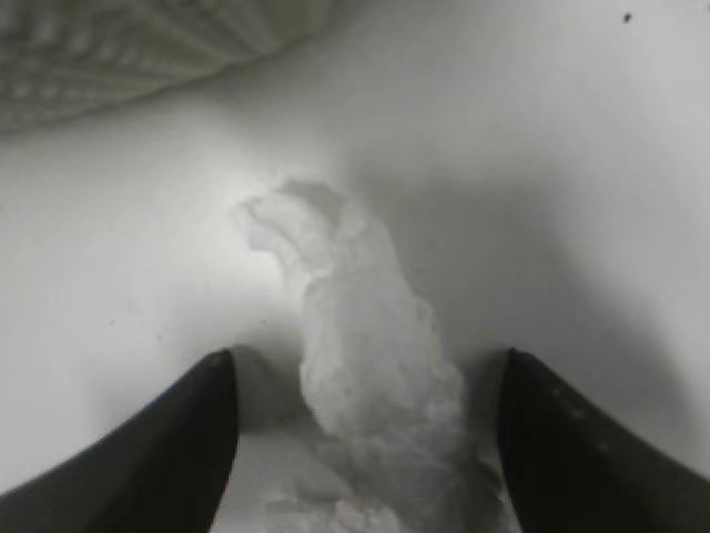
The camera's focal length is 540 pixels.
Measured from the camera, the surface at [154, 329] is 118 millimetres away.
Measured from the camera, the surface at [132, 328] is 118 millimetres away.
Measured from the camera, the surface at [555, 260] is 118 millimetres away.
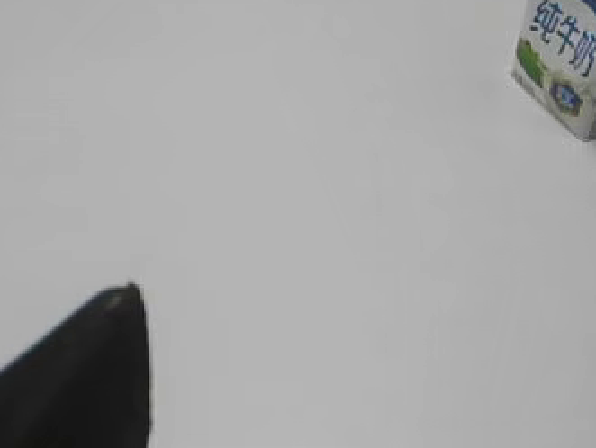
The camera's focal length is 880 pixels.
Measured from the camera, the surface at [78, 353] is 101 millimetres away.
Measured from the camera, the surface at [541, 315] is 406 millimetres away.
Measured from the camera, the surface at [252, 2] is 548 millimetres away.
